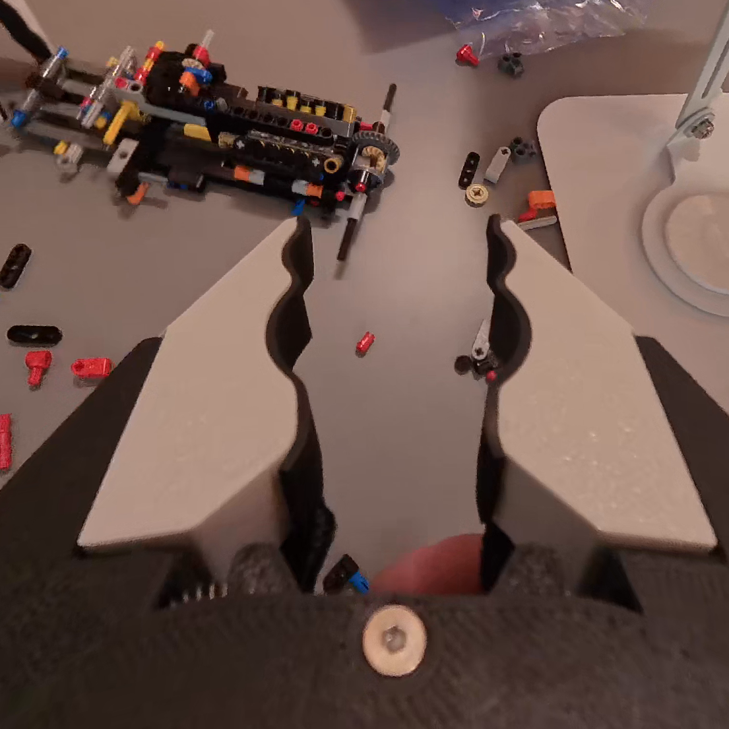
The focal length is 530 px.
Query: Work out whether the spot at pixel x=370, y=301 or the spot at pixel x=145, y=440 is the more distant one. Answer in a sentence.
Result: Ranking the spot at pixel x=370, y=301 and the spot at pixel x=145, y=440 by depth, the farther comes out as the spot at pixel x=370, y=301.
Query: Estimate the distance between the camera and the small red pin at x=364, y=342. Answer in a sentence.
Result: Seen from the camera, the small red pin at x=364, y=342 lies at a depth of 26.4 cm.
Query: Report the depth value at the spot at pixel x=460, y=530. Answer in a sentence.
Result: From the lens, the spot at pixel x=460, y=530 is about 24.8 cm away.
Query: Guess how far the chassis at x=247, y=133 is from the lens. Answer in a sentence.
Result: The camera is separated from the chassis at x=247, y=133 by 26.8 cm.
